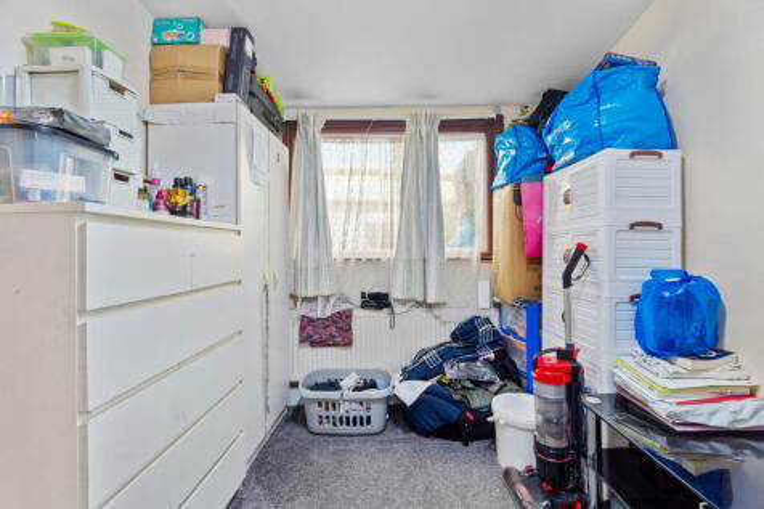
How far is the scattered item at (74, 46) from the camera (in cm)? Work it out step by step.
Endpoints: (23, 40), (124, 57)
Real span ~ 32.7 cm
Apparent span = sqrt((124 - 23)**2 + (57 - 40)**2) = 102 px
Focal length ~ 320 px
Distance = focal length * real span / apparent span = 320 * 32.7 / 102 = 102.6 cm
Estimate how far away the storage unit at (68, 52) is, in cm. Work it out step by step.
Endpoints: (23, 42), (124, 59)
Real span ~ 33.4 cm
Apparent span = sqrt((124 - 23)**2 + (59 - 42)**2) = 102 px
Distance = focal length * real span / apparent span = 320 * 33.4 / 102 = 104.8 cm
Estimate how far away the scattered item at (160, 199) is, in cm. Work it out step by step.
Endpoints: (159, 188), (162, 211)
Real span ~ 9.1 cm
Apparent span = sqrt((162 - 159)**2 + (211 - 188)**2) = 23 px
Distance = focal length * real span / apparent span = 320 * 9.1 / 23 = 126.6 cm
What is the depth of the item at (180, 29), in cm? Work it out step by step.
Endpoints: (152, 28), (203, 26)
Real span ~ 27.2 cm
Apparent span = sqrt((203 - 152)**2 + (28 - 26)**2) = 51 px
Distance = focal length * real span / apparent span = 320 * 27.2 / 51 = 170.7 cm
